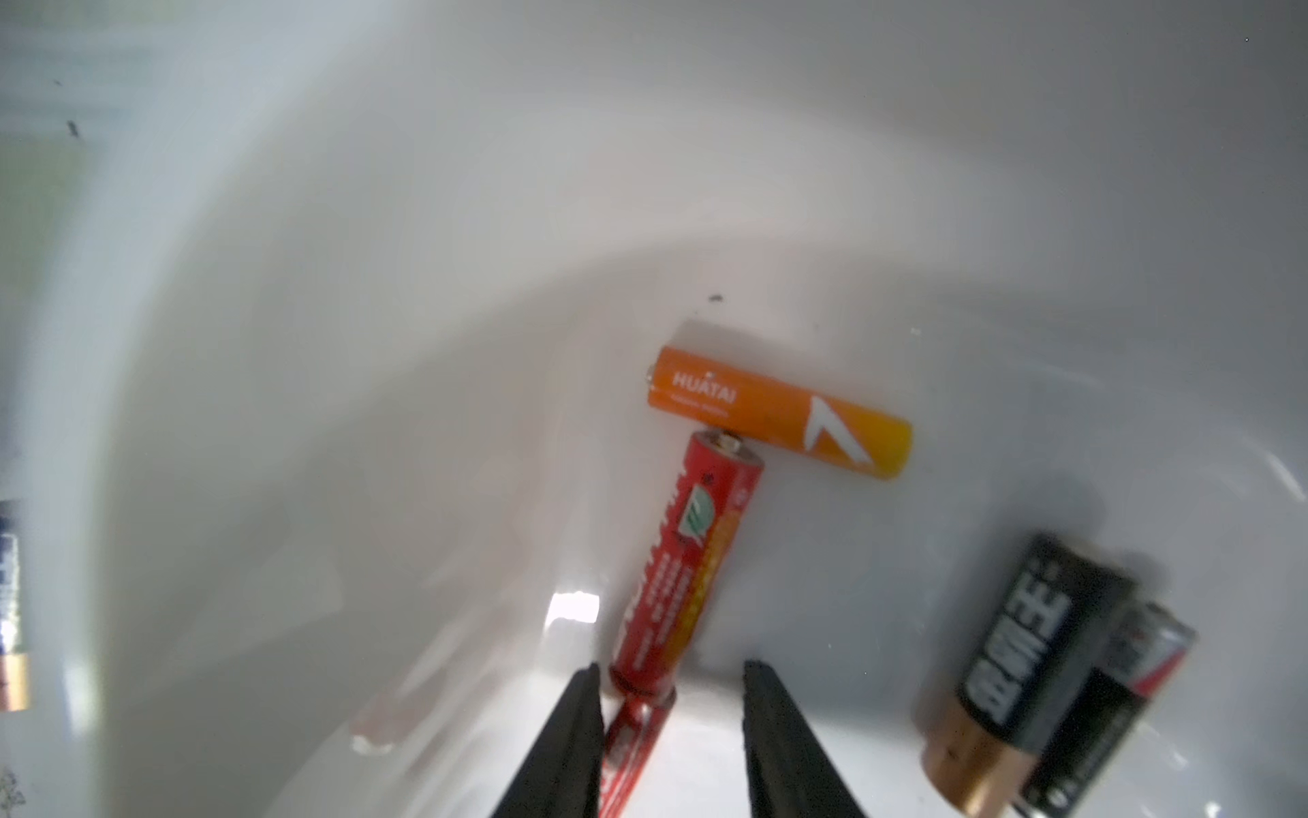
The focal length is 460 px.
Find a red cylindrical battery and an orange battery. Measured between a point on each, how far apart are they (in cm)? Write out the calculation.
Red cylindrical battery: at (680, 559), depth ≈ 8.5 cm
Orange battery: at (779, 418), depth ≈ 8.2 cm
Gap across the image ≈ 3.0 cm
Depth gap = 8.5 - 8.2 = 0.3 cm
Total distance = √(gap across the image² + depth gap²) = √(3.0² + 0.3²) = 3.0 cm
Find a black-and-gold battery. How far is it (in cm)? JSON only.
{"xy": [1019, 658], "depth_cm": 8.3}
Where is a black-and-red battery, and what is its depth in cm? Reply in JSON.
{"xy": [1114, 707], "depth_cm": 8.2}
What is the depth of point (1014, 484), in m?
0.08
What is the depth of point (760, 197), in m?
0.08
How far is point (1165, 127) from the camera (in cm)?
6.8
